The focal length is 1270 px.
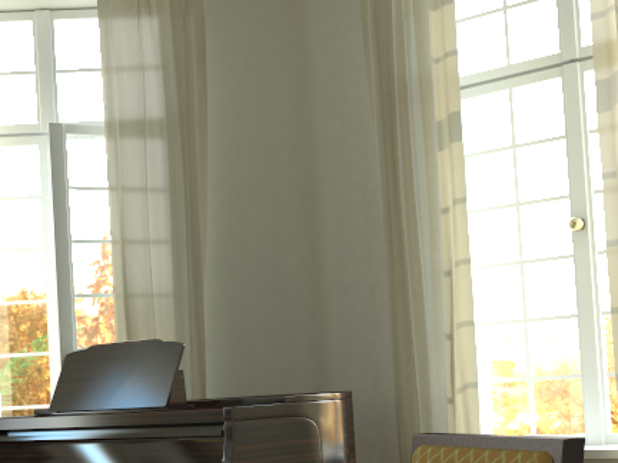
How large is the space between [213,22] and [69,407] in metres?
2.62

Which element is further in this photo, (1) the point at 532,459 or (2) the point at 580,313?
(2) the point at 580,313

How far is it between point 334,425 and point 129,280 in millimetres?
1923

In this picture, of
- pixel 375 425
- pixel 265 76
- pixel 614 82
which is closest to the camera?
pixel 614 82

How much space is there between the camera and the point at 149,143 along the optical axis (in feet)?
21.8

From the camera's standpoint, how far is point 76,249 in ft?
22.2

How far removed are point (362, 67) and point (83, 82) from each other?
161cm

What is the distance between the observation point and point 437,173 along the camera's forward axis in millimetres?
6101

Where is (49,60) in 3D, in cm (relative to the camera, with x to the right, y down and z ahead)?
(-144, -94, 711)

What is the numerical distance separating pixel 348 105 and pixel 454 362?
1587 mm

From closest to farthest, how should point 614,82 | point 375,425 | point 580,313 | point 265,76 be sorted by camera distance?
point 614,82, point 580,313, point 375,425, point 265,76

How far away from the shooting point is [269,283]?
6.77 m

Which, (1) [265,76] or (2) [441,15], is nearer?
(2) [441,15]

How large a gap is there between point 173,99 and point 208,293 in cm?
103

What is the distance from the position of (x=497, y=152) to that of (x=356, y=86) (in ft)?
2.66

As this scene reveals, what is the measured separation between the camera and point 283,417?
4.65 meters

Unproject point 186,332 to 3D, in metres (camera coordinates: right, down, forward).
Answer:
(-0.64, 0.52, 6.56)

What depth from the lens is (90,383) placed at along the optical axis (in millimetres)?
5114

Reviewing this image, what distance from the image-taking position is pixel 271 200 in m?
6.83

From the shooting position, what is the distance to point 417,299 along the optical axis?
6.16 m

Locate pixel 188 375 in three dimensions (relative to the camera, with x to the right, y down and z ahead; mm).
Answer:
(-627, 745, 6533)

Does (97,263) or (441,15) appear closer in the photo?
(441,15)

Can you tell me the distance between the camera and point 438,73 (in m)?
6.07
